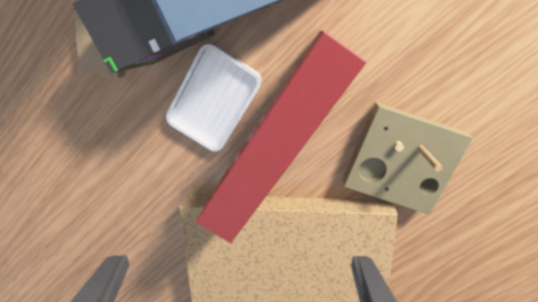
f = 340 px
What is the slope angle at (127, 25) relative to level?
Around 0°.
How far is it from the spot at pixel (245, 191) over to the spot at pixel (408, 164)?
Around 16.8 centimeters.
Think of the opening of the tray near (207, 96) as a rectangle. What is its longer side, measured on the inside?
Around 8.7 centimeters.
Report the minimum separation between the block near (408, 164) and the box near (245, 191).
Around 4.9 centimeters.
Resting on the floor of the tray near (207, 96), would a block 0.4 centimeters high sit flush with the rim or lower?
Yes.
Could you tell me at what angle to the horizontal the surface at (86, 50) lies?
Around 0°.
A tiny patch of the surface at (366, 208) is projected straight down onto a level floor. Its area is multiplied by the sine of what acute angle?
Around 1°.
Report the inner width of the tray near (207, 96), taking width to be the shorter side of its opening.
Around 6.0 centimeters.
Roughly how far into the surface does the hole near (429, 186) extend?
Around 1.7 centimeters.
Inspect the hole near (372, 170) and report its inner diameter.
Around 2.7 centimeters.
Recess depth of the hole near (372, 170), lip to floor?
Around 1.1 centimeters.
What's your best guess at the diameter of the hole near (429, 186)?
Around 1.8 centimeters.
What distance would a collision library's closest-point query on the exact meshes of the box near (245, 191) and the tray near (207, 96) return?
Around 1.7 centimeters.
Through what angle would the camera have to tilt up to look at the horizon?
Around 69°.
